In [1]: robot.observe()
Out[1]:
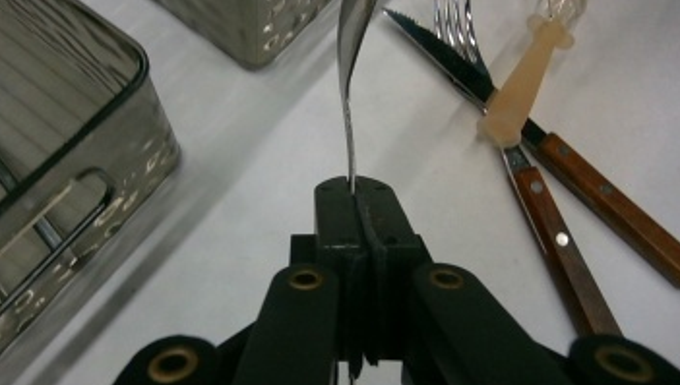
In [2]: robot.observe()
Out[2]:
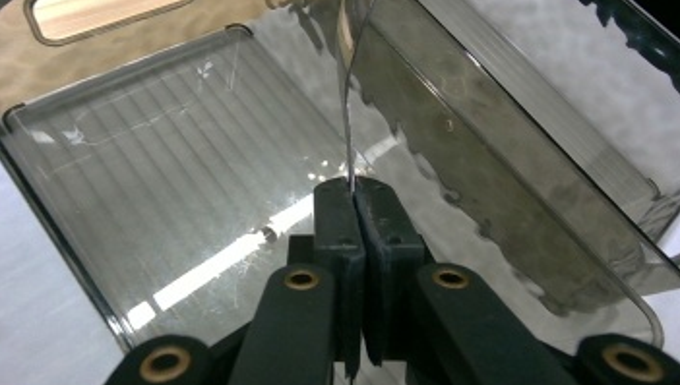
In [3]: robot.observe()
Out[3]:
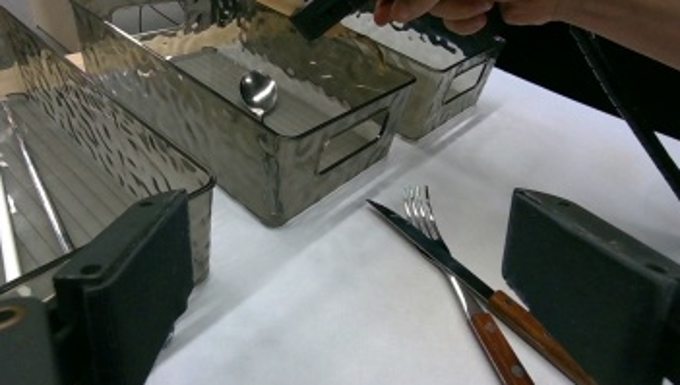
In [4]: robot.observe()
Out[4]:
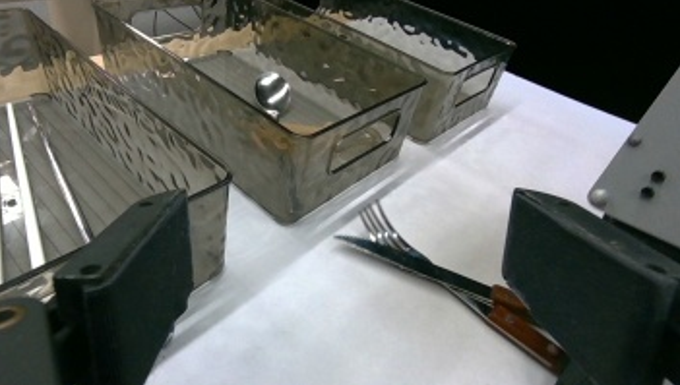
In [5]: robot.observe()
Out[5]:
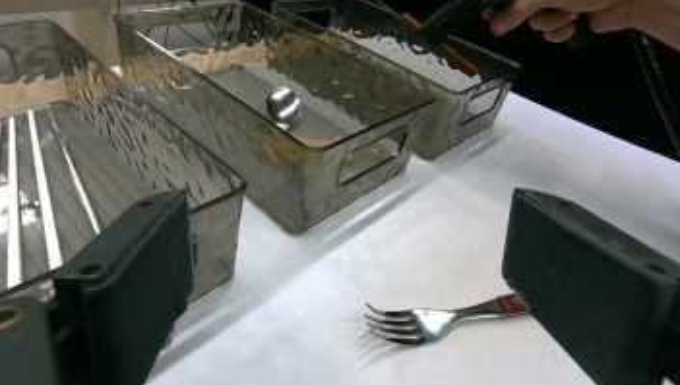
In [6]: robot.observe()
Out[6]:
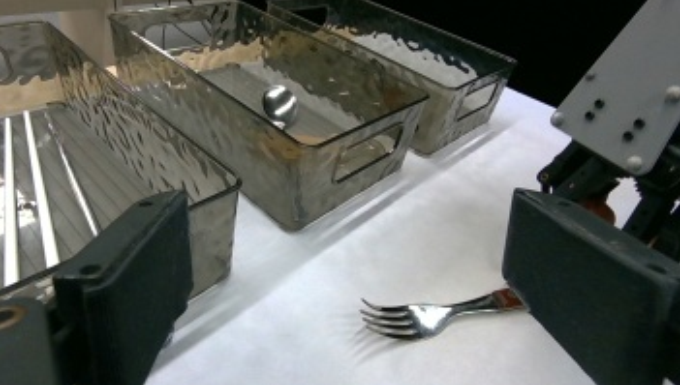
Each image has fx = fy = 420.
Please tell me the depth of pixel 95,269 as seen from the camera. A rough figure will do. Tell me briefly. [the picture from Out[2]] The image puts pixel 95,269 at a depth of 0.18 metres.
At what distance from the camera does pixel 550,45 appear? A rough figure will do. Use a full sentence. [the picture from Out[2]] From where the picture was taken, pixel 550,45 is about 0.32 metres away.
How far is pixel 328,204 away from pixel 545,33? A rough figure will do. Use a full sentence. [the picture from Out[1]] The vector from pixel 328,204 to pixel 545,33 has a length of 0.19 metres.
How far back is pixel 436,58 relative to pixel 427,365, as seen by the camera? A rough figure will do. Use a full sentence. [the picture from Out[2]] Subtracting the depth of pixel 427,365 from that of pixel 436,58 gives 0.14 metres.
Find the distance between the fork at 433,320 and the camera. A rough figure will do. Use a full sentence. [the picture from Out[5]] The image puts the fork at 433,320 at a depth of 0.27 metres.
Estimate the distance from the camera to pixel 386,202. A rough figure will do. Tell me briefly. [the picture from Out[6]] Along the camera's viewing axis, pixel 386,202 is 0.36 metres out.
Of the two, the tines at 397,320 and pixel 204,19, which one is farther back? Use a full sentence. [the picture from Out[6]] Looking at the tines at 397,320 and pixel 204,19, the one further back is pixel 204,19.
